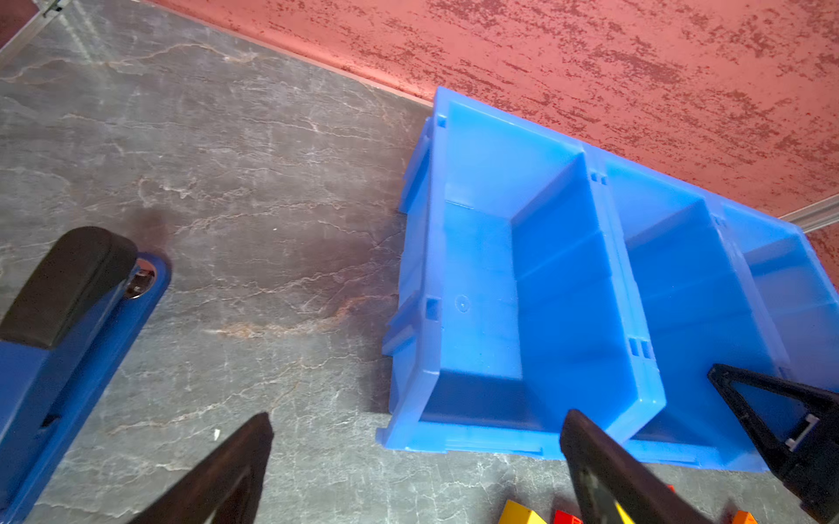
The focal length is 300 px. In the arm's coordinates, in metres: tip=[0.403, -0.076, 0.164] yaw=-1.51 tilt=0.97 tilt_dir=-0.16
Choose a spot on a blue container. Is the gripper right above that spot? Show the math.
Blue container: at (566, 255)
Spot straight below the gripper: (351, 425)
Gap right in the image ~ 0.167 m
Gap up in the image ~ 0.123 m
Image right, in the arm's axes = (cos(yaw), sin(yaw)) = (cos(-1.51), sin(-1.51)) = (0.061, -0.998)
Image up, in the arm's axes = (-sin(yaw), cos(yaw)) = (0.998, 0.061)
Move = gap right * image right + gap up * image up = 0.167 * (0.061, -0.998) + 0.123 * (0.998, 0.061) = (0.133, -0.159) m
New position = tip + move = (0.403, -0.076) + (0.133, -0.159) = (0.536, -0.235) m
Distance to move = sqrt(0.133**2 + (-0.159)**2) = 0.207 m
Lined up (within 0.02 m)? 0.207 >= 0.02, so no
